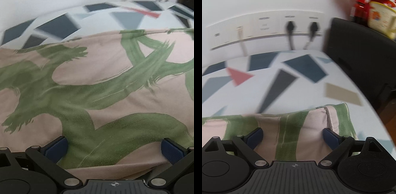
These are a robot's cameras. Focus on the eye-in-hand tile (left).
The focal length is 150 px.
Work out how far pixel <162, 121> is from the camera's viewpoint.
151 mm
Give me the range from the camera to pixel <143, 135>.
143 mm
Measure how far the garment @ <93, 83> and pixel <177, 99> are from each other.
110 mm
